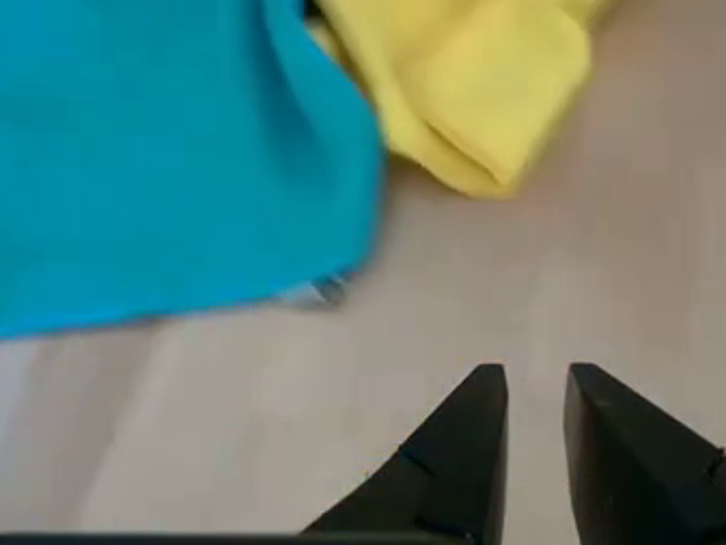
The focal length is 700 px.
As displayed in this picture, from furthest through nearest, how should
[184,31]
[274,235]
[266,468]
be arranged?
[184,31] → [274,235] → [266,468]

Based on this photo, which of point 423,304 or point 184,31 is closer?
point 423,304

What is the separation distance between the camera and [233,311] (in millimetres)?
277

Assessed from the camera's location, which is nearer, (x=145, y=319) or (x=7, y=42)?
(x=145, y=319)

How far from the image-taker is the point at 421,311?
0.25m

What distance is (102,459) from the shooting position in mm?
266

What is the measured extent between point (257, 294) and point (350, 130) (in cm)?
7.3

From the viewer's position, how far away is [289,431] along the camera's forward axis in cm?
24.6

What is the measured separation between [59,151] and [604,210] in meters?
0.26

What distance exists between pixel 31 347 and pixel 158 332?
0.06 meters

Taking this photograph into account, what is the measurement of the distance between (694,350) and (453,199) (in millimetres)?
105

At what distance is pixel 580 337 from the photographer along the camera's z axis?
0.23m

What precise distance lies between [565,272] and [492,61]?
95mm

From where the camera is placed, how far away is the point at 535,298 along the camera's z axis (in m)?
0.24

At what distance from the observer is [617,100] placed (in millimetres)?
263

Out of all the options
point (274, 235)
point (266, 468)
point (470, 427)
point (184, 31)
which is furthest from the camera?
point (184, 31)

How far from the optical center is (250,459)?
0.807ft

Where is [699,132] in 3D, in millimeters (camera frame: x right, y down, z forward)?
(125, -52, 245)

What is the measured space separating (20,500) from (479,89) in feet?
0.75

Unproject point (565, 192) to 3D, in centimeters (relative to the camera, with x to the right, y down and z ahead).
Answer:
(7.6, -3.0, 25.2)

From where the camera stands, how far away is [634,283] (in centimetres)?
22.8

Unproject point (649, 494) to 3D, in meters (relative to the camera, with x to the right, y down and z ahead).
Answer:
(0.028, 0.021, 0.063)

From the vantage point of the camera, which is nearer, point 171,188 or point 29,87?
point 171,188
